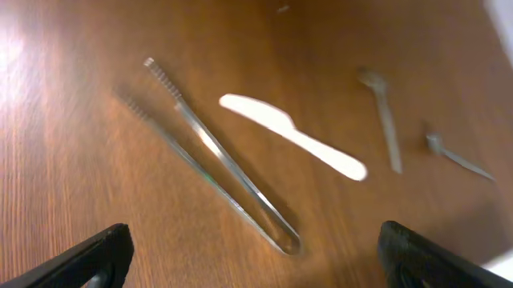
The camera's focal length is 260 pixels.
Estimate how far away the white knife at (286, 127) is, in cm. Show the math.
Real size: about 17.8 cm
Edges: (227, 94), (367, 173)
Apparent size = sqrt((367 - 227)^2 + (173 - 94)^2) = 161 px
Distance from the camera = focal length * real size / apparent size = 260 * 17.8 / 161 = 28.7 cm
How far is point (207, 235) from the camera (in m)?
0.234
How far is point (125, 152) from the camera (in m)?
0.231
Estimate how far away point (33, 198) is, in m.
0.205
